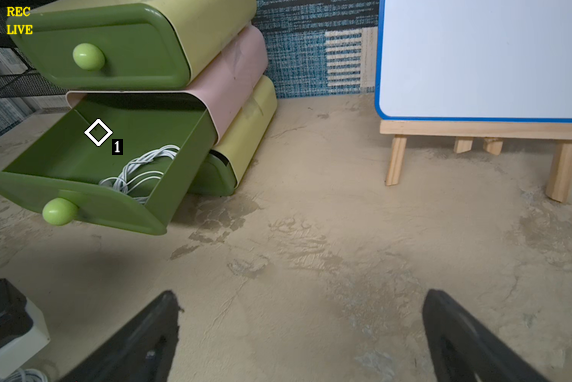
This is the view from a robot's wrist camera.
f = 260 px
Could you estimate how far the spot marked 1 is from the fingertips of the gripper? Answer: 396 mm
